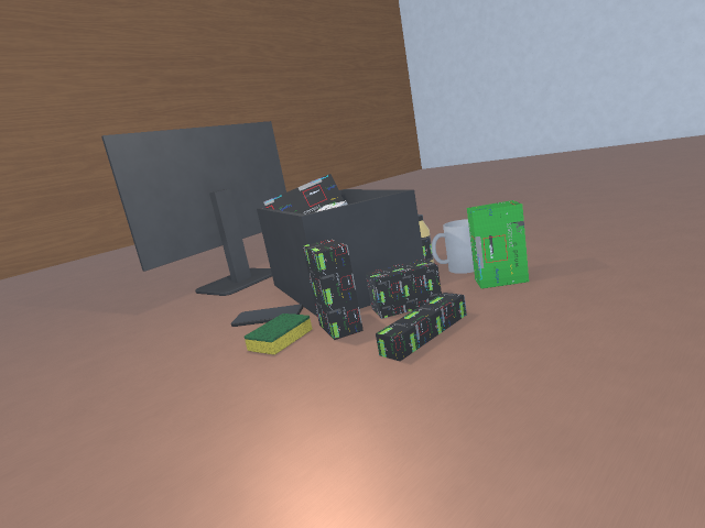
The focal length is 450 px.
Depth estimate for the mug seen at (456, 246), please. -> About 1046 millimeters
Depth estimate for the surface at (359, 272), please. -> About 937 millimeters
Depth estimate for the box seen at (403, 287), please. -> About 872 millimeters
